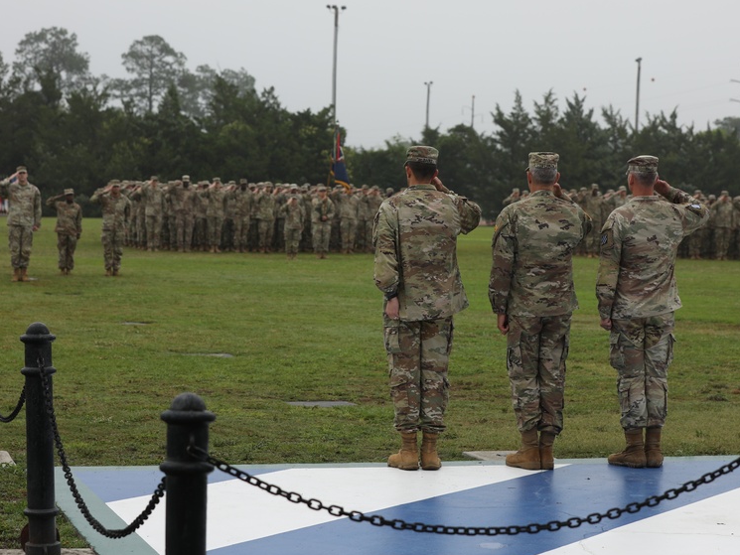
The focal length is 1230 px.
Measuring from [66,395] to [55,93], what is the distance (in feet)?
237

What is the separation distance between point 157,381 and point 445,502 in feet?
17.5

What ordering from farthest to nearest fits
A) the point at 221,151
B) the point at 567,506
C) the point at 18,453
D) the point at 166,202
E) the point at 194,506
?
the point at 221,151
the point at 166,202
the point at 18,453
the point at 567,506
the point at 194,506

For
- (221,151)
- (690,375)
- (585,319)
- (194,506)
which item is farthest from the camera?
(221,151)

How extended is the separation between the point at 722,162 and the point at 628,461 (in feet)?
202

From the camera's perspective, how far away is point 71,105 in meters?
74.2

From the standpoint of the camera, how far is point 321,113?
64576 millimetres

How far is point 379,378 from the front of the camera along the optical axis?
1226 cm

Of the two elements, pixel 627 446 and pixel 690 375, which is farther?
pixel 690 375

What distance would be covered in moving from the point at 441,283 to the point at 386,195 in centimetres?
4097

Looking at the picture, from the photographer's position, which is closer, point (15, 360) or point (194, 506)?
point (194, 506)

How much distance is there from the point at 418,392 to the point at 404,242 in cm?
94

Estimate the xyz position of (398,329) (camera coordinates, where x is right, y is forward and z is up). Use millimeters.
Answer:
(179, 7626, -321)

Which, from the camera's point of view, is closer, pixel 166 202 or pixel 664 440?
pixel 664 440

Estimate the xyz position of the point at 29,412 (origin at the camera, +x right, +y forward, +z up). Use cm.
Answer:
(-161, 580, -64)

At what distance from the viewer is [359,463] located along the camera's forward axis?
801cm

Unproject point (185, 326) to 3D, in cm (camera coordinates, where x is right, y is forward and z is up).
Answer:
(-248, 1647, -65)

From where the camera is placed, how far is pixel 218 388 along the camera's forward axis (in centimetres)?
1128

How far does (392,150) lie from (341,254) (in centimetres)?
3262

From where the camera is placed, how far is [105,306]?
18.8m

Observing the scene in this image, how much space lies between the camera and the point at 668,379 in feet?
41.0

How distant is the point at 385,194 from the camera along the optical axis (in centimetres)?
5099

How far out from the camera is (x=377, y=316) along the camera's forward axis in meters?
18.4
